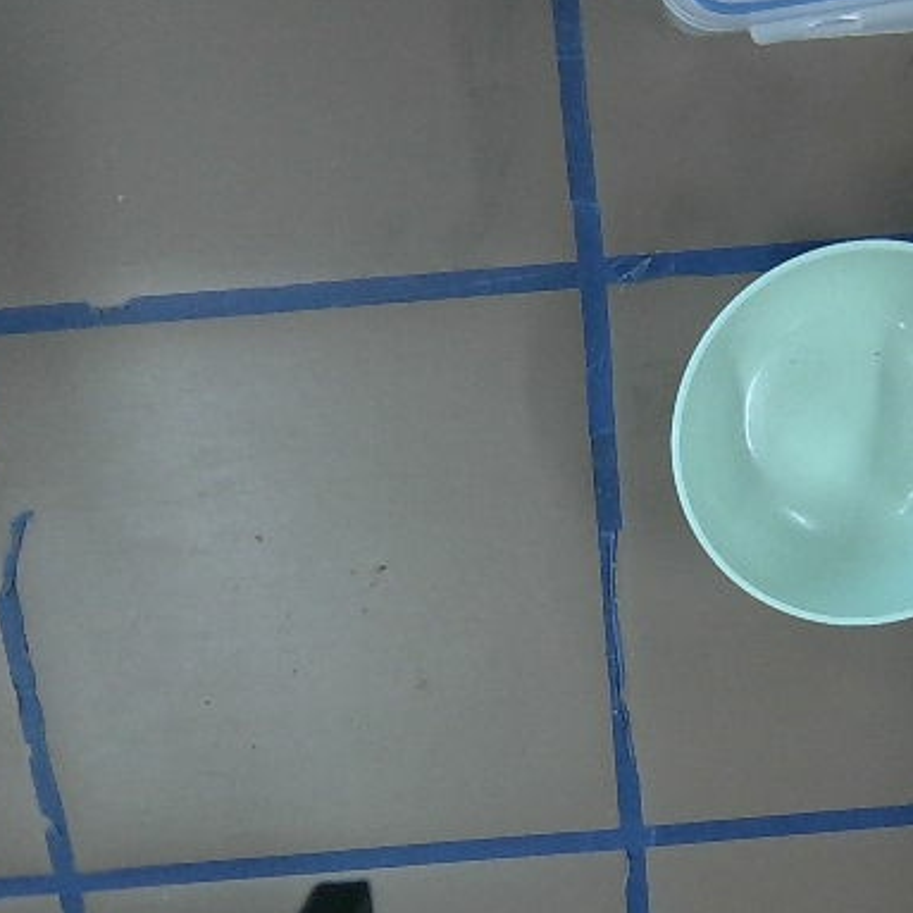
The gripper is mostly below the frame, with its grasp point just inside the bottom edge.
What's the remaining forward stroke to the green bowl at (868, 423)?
28.7 cm
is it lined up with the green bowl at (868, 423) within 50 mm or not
No
